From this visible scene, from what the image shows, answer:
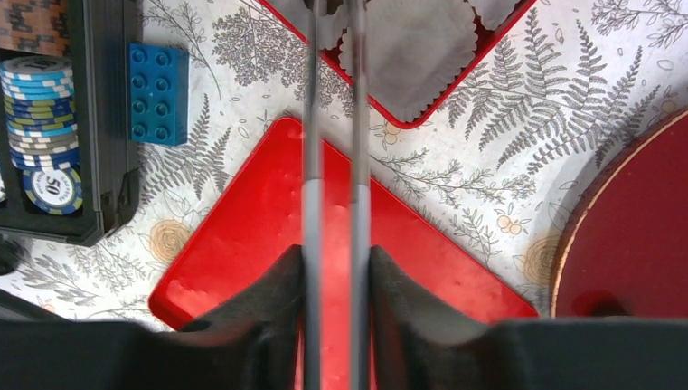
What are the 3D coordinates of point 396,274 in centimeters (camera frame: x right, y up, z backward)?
(1.5, -2.2, -10.9)

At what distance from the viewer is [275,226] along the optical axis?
0.972 ft

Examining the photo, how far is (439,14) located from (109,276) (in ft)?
1.053

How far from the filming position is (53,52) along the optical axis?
21.8 centimetres

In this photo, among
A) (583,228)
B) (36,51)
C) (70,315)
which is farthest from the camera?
(70,315)

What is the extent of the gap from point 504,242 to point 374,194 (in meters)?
0.103

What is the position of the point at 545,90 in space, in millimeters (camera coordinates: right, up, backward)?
(133, 68, -260)

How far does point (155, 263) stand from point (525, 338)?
330 mm

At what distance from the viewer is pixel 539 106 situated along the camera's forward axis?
26.3 cm

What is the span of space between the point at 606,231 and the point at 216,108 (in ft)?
0.950

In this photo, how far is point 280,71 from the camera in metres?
0.269

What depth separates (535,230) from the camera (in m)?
0.283

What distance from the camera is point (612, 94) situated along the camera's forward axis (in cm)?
25.7

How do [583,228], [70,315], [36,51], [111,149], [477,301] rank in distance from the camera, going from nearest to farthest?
[36,51], [111,149], [583,228], [477,301], [70,315]

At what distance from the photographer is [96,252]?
314 mm

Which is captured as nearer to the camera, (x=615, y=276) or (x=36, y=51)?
(x=36, y=51)

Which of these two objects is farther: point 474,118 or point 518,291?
point 518,291

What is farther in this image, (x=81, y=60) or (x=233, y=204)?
(x=233, y=204)

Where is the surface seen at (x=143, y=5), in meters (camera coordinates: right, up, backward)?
(-0.136, 0.128, -0.264)

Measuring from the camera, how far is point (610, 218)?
0.273m

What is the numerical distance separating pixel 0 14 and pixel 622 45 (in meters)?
0.361

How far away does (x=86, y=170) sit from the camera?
0.243 metres

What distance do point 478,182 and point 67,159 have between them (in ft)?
0.881
